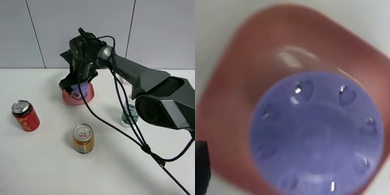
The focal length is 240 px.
- planar fingertip move to the bowl at (x=247, y=53): 4 centimeters left and 4 centimeters up.
- the bowl at (x=247, y=53) depth along approach from fingertips: 8 centimeters.
